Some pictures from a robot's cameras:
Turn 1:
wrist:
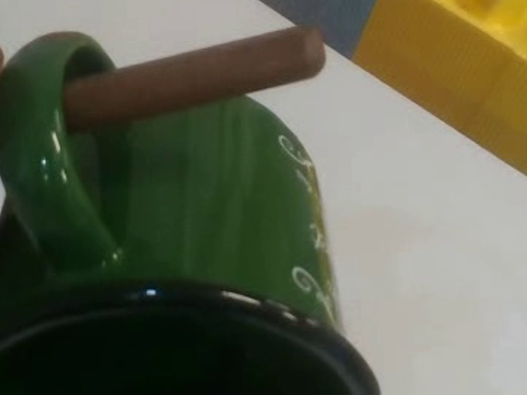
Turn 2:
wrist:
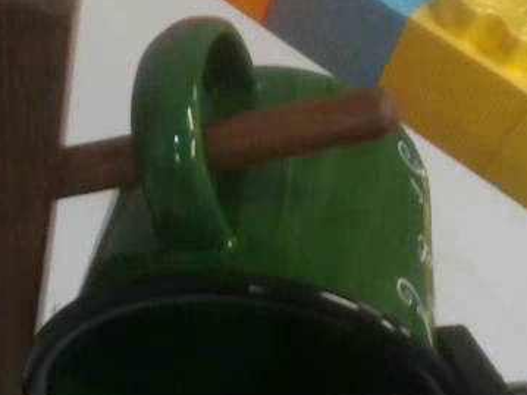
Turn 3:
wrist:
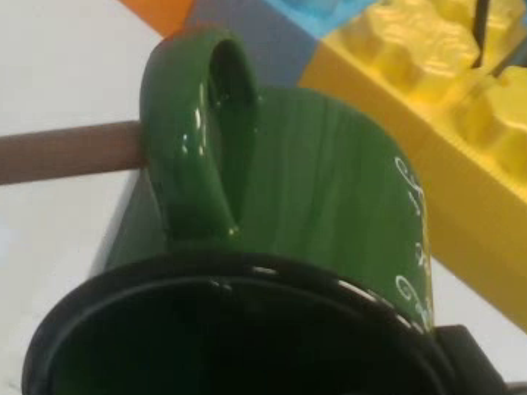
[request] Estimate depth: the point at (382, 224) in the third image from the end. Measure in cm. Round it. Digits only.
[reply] 56
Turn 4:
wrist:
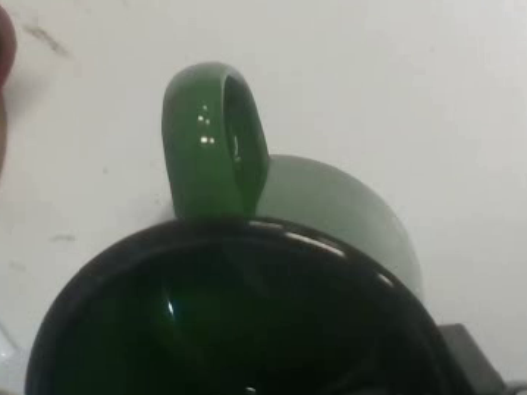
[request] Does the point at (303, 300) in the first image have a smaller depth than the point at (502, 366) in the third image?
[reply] Yes.
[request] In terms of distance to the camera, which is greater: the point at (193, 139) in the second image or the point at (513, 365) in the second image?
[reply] point at (513, 365) in the second image
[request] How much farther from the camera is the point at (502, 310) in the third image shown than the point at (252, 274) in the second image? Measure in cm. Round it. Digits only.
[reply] 87
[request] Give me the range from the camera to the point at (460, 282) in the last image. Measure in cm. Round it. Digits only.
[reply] 36
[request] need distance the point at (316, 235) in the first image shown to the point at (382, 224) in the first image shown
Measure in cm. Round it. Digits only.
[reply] 37
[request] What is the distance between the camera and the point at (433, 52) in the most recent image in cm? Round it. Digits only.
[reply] 36
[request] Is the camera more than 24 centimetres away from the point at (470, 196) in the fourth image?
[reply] Yes.
